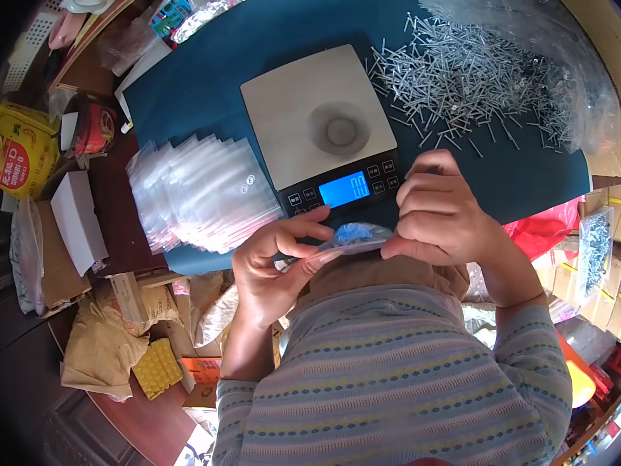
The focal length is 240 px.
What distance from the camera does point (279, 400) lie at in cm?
19.7

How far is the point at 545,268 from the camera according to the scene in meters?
0.613

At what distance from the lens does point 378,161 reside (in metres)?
0.279

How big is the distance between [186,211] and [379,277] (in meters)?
0.304

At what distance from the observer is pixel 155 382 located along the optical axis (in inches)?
32.59

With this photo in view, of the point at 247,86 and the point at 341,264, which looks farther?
the point at 341,264

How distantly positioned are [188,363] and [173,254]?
951 mm

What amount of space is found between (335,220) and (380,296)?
0.119 metres

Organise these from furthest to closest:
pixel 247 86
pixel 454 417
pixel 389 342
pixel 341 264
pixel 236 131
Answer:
pixel 341 264 > pixel 236 131 > pixel 247 86 > pixel 389 342 > pixel 454 417

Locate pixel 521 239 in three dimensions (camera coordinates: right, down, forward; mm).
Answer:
(649, 23, 522)

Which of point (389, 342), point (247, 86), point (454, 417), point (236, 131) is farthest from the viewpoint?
point (236, 131)

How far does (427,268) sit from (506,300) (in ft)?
0.442

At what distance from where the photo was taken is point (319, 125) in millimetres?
262

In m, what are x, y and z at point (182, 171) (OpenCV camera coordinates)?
(-0.199, -0.094, 0.321)

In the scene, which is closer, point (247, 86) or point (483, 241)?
point (483, 241)

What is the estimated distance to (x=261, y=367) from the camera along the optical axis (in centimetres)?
27.4

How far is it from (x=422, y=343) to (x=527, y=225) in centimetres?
67.1

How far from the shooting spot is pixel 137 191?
34.6cm

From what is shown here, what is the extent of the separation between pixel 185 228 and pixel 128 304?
48.3cm

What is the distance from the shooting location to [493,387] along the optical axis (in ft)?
0.428

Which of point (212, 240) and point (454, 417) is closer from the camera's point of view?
point (454, 417)

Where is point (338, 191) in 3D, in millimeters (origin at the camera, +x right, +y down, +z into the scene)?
(35, -53, 299)

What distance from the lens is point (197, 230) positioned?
33.2 cm
